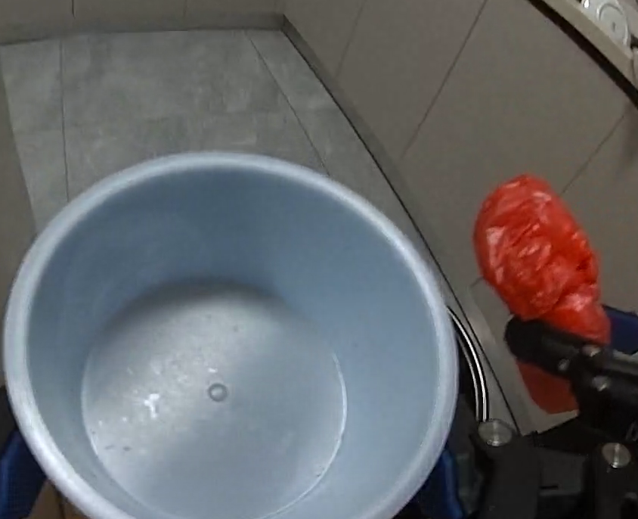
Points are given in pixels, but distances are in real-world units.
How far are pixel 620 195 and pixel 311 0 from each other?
1.292 m

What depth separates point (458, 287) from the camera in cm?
128.1

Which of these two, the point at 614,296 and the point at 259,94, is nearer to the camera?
the point at 614,296

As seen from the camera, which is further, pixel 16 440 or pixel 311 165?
pixel 311 165

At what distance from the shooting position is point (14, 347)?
0.216ft

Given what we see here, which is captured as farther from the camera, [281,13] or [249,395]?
[281,13]

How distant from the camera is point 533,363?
0.184 m

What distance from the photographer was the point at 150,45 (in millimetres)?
1515

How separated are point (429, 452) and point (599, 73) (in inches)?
36.87

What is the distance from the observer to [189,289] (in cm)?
11.6

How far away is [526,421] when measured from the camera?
43.72 inches

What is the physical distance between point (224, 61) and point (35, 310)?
171.1 cm

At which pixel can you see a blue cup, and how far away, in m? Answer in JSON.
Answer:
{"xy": [230, 362], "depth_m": 0.112}

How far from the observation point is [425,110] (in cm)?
122.7

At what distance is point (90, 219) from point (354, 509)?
0.248ft

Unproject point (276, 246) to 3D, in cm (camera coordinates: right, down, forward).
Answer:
(-1.0, -0.3, 11.3)

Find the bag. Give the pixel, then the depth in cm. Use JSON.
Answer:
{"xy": [537, 262], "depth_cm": 17.6}

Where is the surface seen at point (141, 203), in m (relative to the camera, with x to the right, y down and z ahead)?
(-0.038, -0.012, 0.094)

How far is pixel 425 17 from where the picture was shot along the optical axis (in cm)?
110.7
